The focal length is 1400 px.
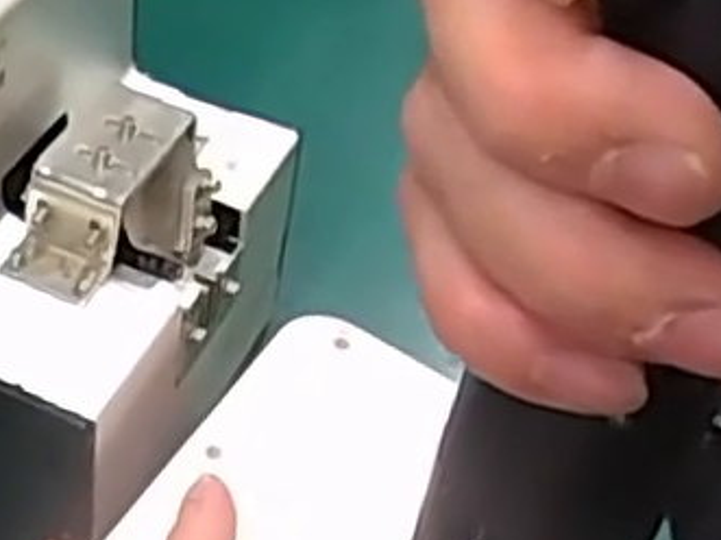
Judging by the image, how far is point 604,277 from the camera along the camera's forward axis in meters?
0.172

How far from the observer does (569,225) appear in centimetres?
17.1

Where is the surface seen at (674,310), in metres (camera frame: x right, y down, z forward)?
(0.037, 0.005, 0.173)

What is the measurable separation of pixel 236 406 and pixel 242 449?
1.3 centimetres

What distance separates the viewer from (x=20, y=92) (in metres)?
0.375

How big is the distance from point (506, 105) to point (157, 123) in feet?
0.677

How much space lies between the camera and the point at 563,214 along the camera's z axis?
0.562 feet

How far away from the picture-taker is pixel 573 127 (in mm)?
162

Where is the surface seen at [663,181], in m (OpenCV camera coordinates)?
(0.034, -0.010, 0.163)

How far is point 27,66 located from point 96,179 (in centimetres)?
6.0

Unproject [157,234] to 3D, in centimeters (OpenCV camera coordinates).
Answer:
(-5.4, -0.9, 36.8)

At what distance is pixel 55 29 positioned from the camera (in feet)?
1.258

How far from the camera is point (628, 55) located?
163 millimetres

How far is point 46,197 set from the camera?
13.49 inches

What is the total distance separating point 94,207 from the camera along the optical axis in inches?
13.34

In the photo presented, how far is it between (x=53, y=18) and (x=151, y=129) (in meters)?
0.054
